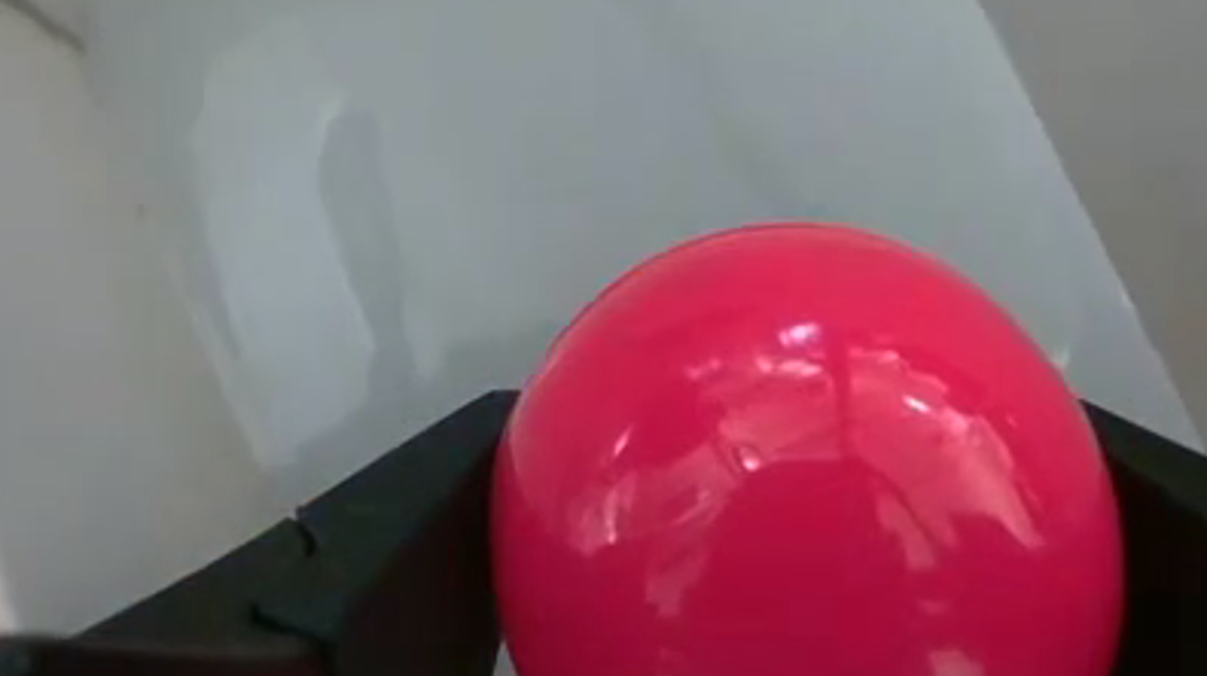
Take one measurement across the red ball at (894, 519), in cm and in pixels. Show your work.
Physical size ≈ 5.1 cm
Opposite edges: (495, 519), (1117, 519)
Size in pixels = 1117 - 495 = 622 px
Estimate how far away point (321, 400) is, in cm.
13.0
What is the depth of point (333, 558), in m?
0.069
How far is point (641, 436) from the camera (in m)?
0.076
